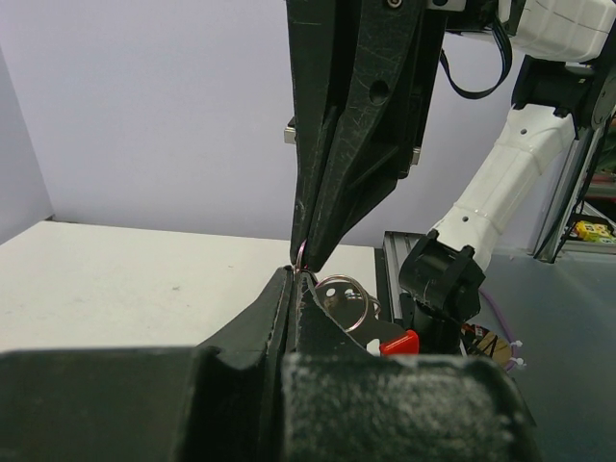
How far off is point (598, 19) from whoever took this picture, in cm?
Depth: 35.2 centimeters.
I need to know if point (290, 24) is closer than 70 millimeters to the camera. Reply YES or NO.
NO
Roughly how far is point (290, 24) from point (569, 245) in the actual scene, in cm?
80.9 centimeters or so.
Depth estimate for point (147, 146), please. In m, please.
The camera is 0.745 meters from point (147, 146).
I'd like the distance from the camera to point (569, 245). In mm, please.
754 millimeters, roughly.
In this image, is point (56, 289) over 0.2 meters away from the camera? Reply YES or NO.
YES
